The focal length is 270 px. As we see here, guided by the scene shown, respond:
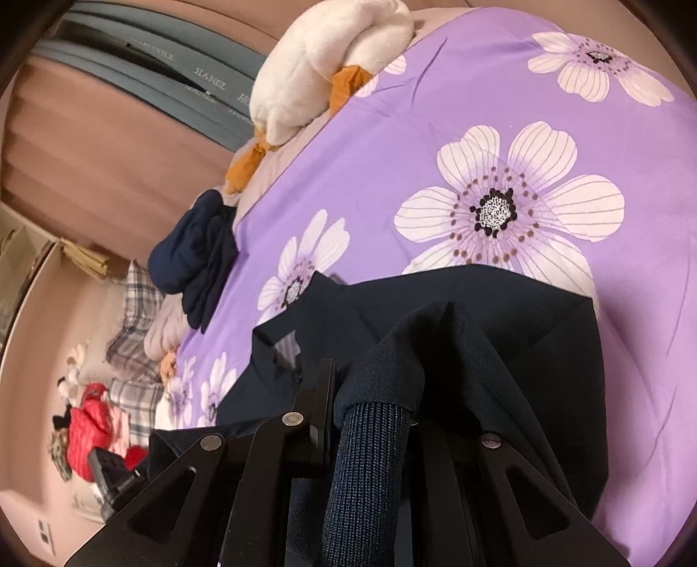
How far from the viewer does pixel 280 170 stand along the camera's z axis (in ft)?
1.643

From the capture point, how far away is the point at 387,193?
1.028 feet

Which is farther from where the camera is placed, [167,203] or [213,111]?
[167,203]

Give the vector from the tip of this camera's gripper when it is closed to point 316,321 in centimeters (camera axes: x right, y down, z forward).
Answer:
(-3.4, -1.2, 15.8)

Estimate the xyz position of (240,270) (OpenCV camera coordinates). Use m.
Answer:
(-0.240, -0.062, 0.568)

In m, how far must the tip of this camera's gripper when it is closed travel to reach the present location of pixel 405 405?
0.059

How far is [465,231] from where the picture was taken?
0.212 metres

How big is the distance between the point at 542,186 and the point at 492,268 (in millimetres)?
90

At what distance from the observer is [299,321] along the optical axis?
0.312 meters

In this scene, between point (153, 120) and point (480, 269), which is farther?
point (153, 120)

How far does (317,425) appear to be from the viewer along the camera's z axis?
0.077 metres

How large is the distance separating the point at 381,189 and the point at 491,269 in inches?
7.84

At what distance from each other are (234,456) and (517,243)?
0.214 meters

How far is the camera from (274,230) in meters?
0.515

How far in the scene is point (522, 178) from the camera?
7.15 inches

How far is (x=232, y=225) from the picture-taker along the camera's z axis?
0.595 metres

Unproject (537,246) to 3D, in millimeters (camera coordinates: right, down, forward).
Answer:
(139, -38, 159)

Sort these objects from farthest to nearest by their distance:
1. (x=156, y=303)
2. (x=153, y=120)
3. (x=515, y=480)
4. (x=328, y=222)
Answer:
1. (x=156, y=303)
2. (x=153, y=120)
3. (x=328, y=222)
4. (x=515, y=480)

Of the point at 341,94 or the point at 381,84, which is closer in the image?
the point at 381,84

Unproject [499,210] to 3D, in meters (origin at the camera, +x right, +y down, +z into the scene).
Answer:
(0.128, -0.074, 0.193)

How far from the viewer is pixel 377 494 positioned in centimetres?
5.1

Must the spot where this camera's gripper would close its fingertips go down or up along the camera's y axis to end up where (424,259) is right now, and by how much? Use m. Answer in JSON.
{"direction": "up", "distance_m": 0.072}

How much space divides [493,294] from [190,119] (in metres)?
1.260

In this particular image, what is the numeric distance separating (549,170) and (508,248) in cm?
8.7

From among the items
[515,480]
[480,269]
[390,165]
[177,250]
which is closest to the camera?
[515,480]

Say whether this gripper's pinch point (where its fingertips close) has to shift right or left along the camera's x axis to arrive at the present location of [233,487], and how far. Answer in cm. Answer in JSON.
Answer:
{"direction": "left", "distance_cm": 3.4}

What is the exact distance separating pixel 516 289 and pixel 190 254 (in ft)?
2.029
